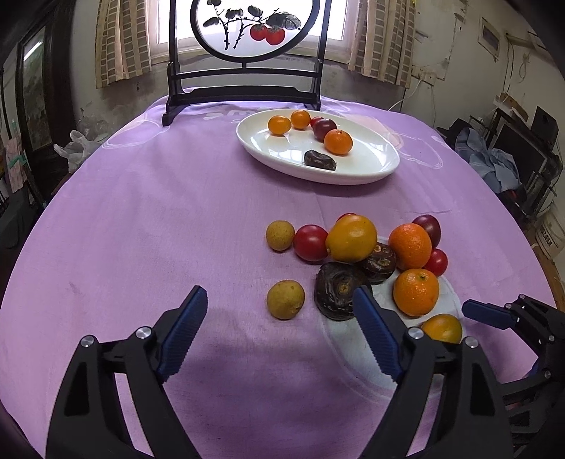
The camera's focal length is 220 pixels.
[INFO] farther object (the white plate | the small tan fruit): white plate
[INFO] the small tan fruit width estimate (inches): 1.0
[INFO] the black wooden stand depth estimate (inches): 17.1
